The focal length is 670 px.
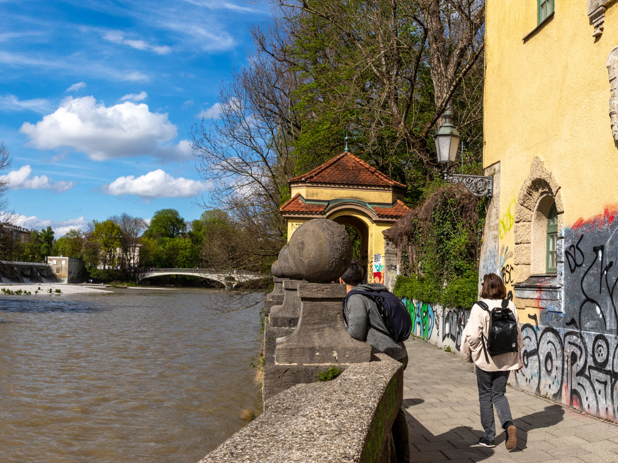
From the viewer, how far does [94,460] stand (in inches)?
323

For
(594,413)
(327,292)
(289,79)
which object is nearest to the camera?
(327,292)

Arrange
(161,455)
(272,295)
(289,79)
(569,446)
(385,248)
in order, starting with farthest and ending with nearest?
(289,79) > (385,248) > (272,295) > (161,455) > (569,446)

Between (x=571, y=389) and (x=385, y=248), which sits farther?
(x=385, y=248)

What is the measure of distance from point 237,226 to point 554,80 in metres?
19.8

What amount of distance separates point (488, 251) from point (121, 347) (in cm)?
1341

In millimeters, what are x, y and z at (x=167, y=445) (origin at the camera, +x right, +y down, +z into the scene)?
(-1778, 2703, 8741)

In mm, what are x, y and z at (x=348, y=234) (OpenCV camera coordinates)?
(283, 21, 4732)

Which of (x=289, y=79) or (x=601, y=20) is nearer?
(x=601, y=20)

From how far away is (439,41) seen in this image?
17.1 meters

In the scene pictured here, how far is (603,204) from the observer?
6.76m

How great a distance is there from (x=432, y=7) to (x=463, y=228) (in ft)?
22.9

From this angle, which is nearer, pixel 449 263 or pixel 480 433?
pixel 480 433

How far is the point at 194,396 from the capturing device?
38.7 ft

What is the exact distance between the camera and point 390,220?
19.3 metres

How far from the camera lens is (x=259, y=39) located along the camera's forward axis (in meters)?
29.6

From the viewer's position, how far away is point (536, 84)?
8.34m

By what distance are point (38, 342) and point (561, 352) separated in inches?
738

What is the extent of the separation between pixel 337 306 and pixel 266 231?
71.1ft

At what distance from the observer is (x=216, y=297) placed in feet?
111

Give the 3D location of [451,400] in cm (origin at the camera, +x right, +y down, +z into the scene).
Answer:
(169, 199, 785)

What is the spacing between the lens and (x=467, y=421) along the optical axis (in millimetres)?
6724

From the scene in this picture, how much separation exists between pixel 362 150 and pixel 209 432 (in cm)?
1500
